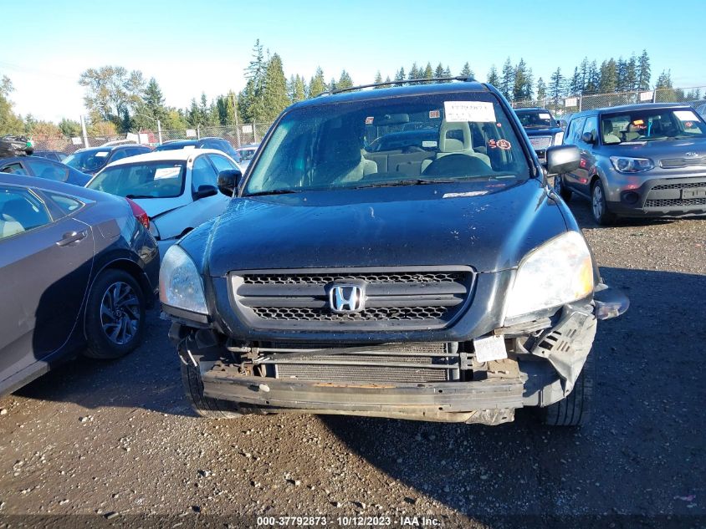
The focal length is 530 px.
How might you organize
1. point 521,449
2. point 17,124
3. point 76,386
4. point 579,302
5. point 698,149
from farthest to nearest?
point 17,124 > point 698,149 > point 76,386 > point 521,449 > point 579,302

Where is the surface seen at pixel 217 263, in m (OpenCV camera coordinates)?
(-0.63, 0.00, 2.50)

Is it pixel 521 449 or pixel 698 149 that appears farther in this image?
pixel 698 149

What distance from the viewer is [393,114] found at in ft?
12.3

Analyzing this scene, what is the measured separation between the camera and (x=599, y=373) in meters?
3.64

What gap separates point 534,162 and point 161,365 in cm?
314

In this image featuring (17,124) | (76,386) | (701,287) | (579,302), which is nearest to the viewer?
(579,302)

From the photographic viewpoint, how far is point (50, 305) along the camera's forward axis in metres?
3.68

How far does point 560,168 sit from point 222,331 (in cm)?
254

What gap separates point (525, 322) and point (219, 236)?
1.55 metres

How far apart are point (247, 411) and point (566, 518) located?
1634 millimetres

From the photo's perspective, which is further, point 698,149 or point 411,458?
point 698,149

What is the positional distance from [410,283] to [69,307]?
9.15ft

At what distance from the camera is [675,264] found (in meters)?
5.93

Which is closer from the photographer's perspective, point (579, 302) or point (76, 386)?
point (579, 302)

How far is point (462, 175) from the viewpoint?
322 cm

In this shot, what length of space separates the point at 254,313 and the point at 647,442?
87.4 inches

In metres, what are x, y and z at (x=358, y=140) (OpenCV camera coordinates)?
(0.04, -0.86, 3.68)

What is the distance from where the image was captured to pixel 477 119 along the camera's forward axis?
11.8 ft

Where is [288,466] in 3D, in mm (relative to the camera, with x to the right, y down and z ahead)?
(-354, 1105, 2900)

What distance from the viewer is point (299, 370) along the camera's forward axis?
249cm

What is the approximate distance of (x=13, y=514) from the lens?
2.67 m

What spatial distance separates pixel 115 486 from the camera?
2825 millimetres
